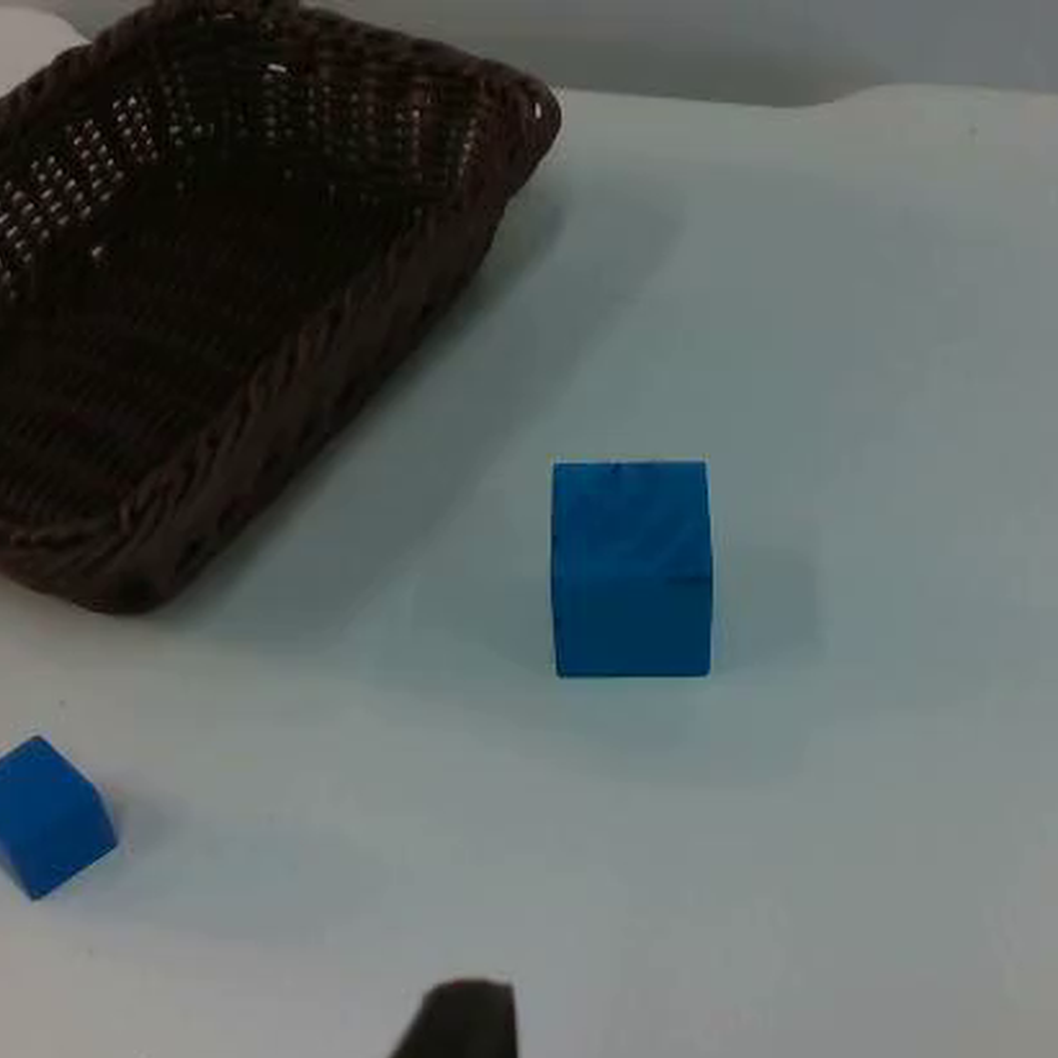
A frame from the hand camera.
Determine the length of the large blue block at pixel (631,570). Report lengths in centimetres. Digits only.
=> 6.8
